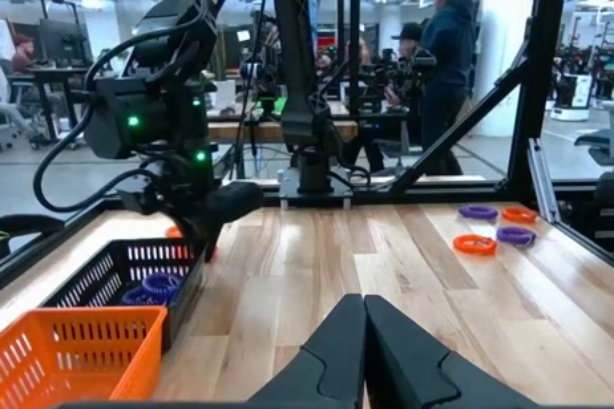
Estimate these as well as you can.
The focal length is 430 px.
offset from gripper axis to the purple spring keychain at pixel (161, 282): Left: 196mm; down: 144mm.
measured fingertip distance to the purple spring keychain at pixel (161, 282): 408mm.
